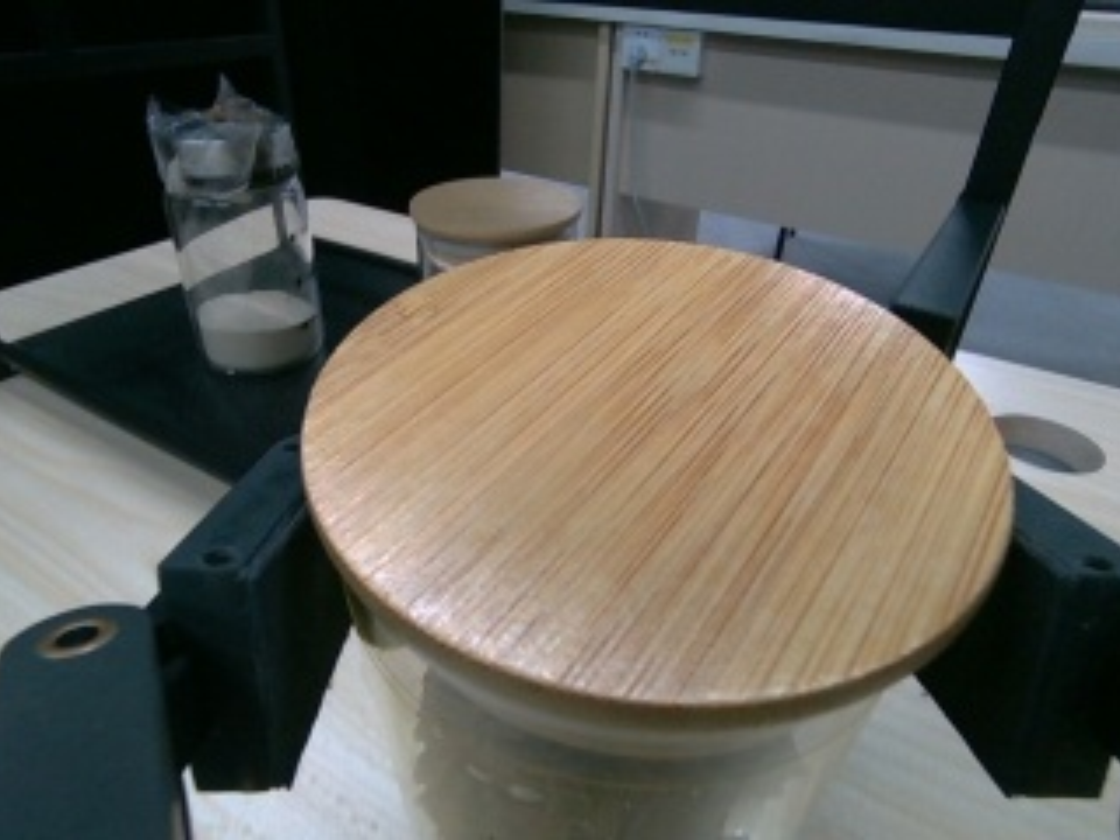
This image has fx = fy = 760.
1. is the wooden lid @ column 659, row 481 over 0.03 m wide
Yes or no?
yes
